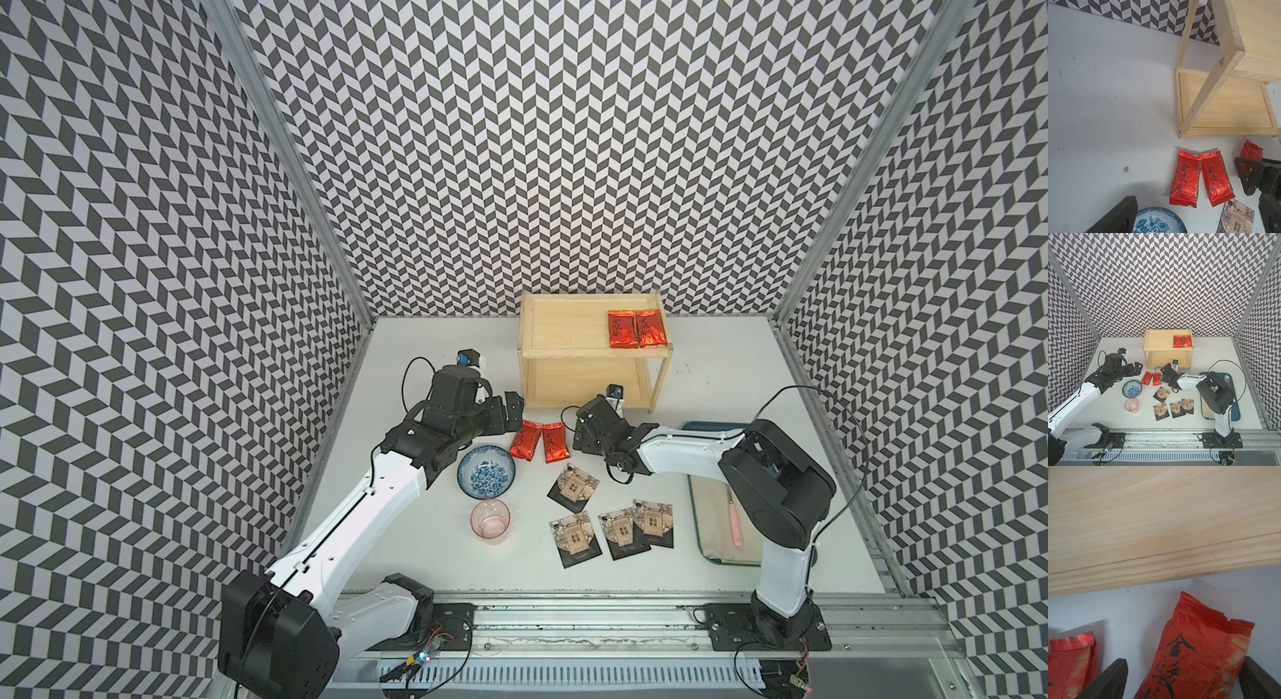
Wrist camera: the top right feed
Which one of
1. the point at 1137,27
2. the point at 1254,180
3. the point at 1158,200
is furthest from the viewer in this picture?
the point at 1137,27

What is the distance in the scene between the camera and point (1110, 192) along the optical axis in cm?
25.5

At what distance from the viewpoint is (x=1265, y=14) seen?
16.7 centimetres

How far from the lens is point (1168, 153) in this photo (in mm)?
291

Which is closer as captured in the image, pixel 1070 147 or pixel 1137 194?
pixel 1137 194

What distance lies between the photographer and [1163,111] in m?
0.328

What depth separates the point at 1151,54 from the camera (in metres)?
0.388

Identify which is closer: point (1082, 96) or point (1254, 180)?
point (1254, 180)

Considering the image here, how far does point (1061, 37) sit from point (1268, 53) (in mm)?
434

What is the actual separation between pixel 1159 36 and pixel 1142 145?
0.313 m

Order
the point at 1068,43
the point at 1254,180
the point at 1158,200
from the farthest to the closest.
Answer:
the point at 1068,43 > the point at 1158,200 > the point at 1254,180

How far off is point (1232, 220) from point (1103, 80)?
1.350 ft

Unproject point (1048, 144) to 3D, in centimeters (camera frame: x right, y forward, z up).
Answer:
(-20.1, 27.6, -4.7)

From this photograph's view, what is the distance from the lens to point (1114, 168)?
0.889 ft

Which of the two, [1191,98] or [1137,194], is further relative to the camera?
[1191,98]

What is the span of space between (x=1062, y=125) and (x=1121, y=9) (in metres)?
0.322

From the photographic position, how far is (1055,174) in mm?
259

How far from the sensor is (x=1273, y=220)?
6.3cm

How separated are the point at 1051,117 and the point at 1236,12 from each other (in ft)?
1.151

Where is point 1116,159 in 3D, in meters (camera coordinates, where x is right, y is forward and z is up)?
(-0.091, 0.277, -0.081)

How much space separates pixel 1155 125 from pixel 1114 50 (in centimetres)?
21.8

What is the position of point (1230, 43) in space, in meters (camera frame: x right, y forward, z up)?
(0.057, 0.105, 0.058)

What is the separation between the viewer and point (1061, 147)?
0.276 metres
